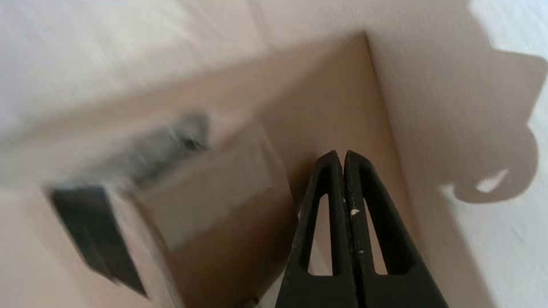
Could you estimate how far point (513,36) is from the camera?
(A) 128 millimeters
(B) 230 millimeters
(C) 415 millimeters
A
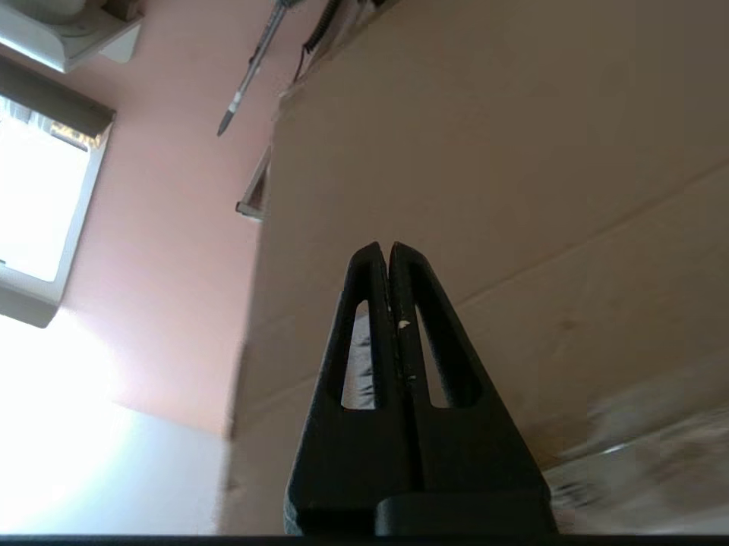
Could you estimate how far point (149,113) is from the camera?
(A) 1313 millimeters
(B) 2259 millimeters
A
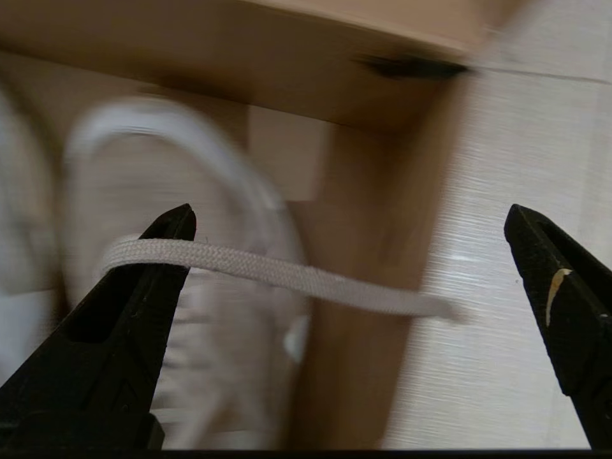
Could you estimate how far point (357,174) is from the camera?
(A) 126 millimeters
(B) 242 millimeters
B
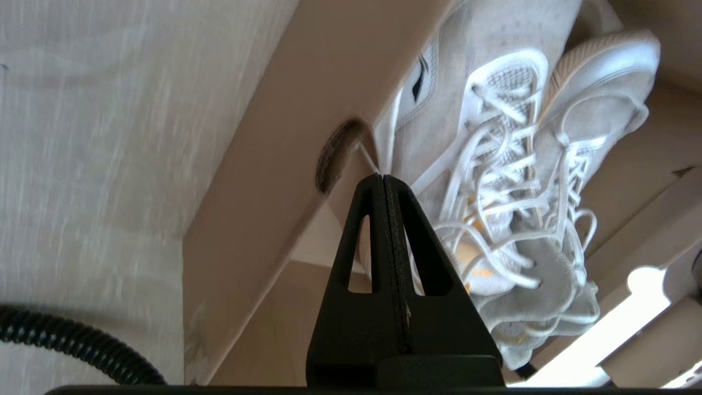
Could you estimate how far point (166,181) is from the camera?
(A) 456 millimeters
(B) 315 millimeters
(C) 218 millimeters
C
